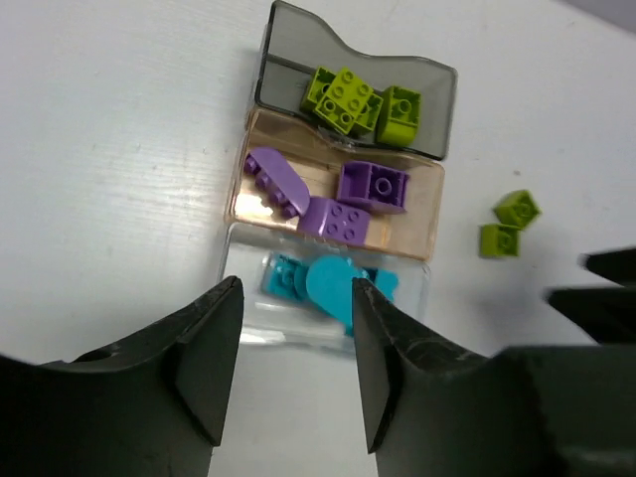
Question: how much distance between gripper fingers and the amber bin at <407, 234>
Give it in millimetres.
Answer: 211 millimetres

